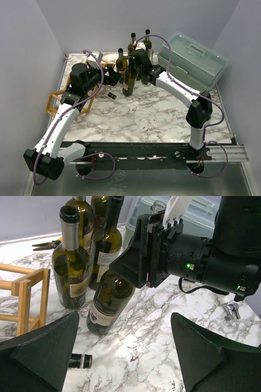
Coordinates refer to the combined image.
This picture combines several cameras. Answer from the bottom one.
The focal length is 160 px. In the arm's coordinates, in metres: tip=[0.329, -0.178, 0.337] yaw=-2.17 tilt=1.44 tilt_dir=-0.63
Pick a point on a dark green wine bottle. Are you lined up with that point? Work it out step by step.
Dark green wine bottle: pixel (108, 298)
Spot straight below the gripper: (93, 367)
Gap right in the picture ≈ 0.001 m
Gap up in the picture ≈ 0.098 m
Picture right, in the arm's axes = (cos(yaw), sin(yaw)) = (cos(-2.17), sin(-2.17)) = (-0.564, -0.826)
Picture up, in the arm's axes = (-sin(yaw), cos(yaw)) = (0.826, -0.564)
Move = gap right * picture right + gap up * picture up = 0.001 * (-0.564, -0.826) + 0.098 * (0.826, -0.564) = (0.080, -0.056) m
Target = tip + move = (0.329, -0.178) + (0.080, -0.056) = (0.409, -0.234) m
Length of the move = sqrt(0.080^2 + (-0.056)^2) = 0.098 m
Lined up (within 0.02 m)? 0.098 >= 0.02, so no
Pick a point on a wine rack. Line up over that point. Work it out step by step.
Wine rack: pixel (28, 296)
Spot straight below the gripper: (93, 367)
Gap right in the picture ≈ -0.121 m
Gap up in the picture ≈ 0.057 m
Picture right, in the arm's axes = (cos(yaw), sin(yaw)) = (cos(-2.17), sin(-2.17)) = (-0.564, -0.826)
Picture up, in the arm's axes = (-sin(yaw), cos(yaw)) = (0.826, -0.564)
Move = gap right * picture right + gap up * picture up = -0.121 * (-0.564, -0.826) + 0.057 * (0.826, -0.564) = (0.115, 0.068) m
Target = tip + move = (0.329, -0.178) + (0.115, 0.068) = (0.444, -0.110) m
Length of the move = sqrt(0.115^2 + 0.068^2) = 0.134 m
Already lined up (within 0.02 m)? 0.134 >= 0.02, so no
